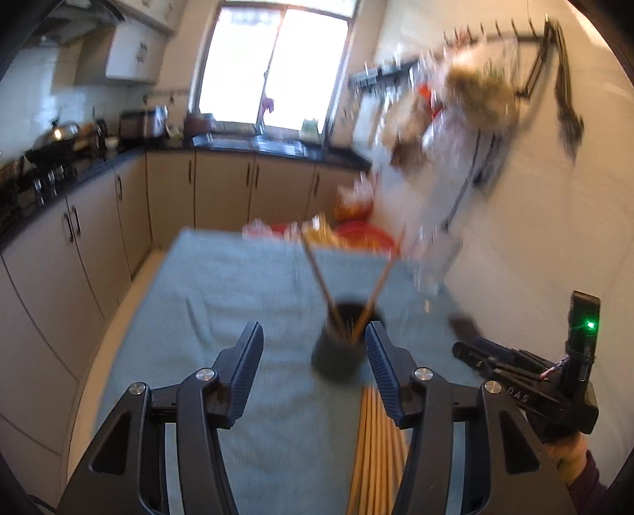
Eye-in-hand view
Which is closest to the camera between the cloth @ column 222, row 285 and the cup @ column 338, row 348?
Between the cloth @ column 222, row 285 and the cup @ column 338, row 348, the one that comes first in depth is the cup.

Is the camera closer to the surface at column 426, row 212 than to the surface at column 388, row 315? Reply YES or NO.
NO.

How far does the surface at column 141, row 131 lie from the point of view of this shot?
From where the picture was taken, the surface at column 141, row 131 is about 102.8 centimetres away.

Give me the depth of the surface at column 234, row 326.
The surface at column 234, row 326 is at a depth of 36.5 centimetres.

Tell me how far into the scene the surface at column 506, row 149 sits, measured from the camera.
The z-distance from the camera to the surface at column 506, row 149 is 48.6 centimetres.

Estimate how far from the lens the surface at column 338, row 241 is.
The z-distance from the camera to the surface at column 338, row 241 is 99.7 centimetres.

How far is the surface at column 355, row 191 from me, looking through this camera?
Seen from the camera, the surface at column 355, row 191 lies at a depth of 129.1 centimetres.

